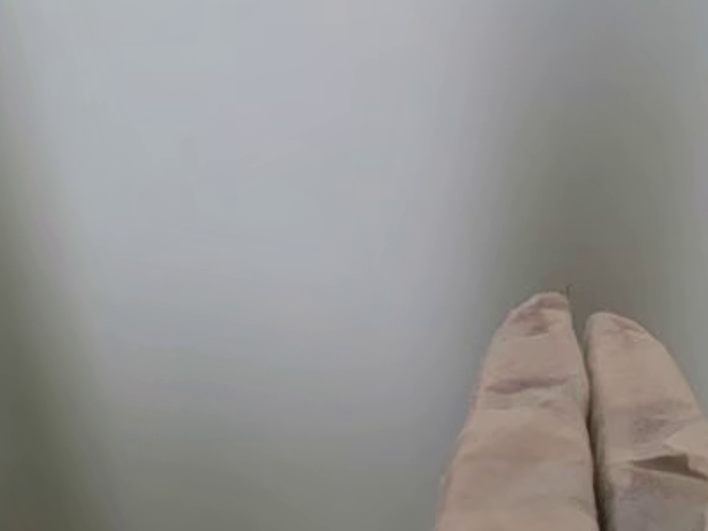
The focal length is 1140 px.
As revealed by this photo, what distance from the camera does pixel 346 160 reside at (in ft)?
2.151

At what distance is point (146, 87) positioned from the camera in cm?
65.8

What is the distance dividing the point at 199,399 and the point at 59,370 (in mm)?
95

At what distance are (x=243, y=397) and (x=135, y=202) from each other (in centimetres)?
14.9

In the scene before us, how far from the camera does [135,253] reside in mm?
718

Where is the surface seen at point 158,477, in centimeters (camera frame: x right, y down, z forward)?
(-13.7, 15.2, 81.7)

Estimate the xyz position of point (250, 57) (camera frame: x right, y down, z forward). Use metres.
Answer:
(-0.053, -0.108, 0.636)

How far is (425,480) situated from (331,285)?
0.163m

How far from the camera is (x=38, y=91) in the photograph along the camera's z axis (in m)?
0.673

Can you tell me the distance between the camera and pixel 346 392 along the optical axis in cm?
74.2

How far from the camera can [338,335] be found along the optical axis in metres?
0.719

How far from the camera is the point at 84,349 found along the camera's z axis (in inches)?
30.17

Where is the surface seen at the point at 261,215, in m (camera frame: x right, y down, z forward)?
(-0.052, -0.027, 0.685)

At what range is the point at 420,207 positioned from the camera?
662 mm

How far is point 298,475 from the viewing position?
2.589 feet
